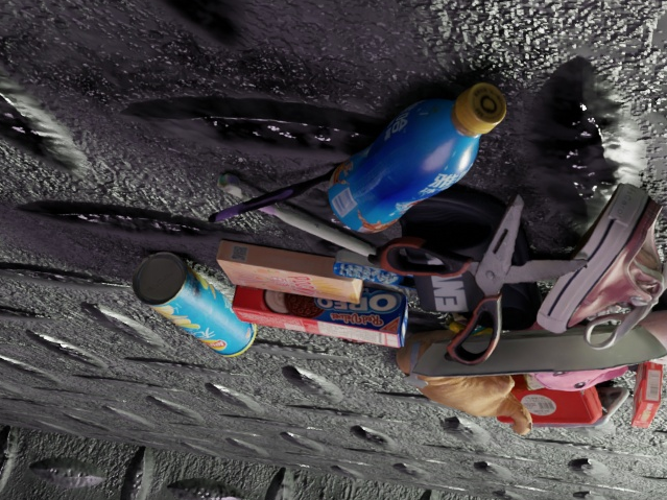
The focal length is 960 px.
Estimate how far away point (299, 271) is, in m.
1.09
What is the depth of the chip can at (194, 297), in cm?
123.2
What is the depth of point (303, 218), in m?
0.94
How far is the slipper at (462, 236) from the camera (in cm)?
93.1
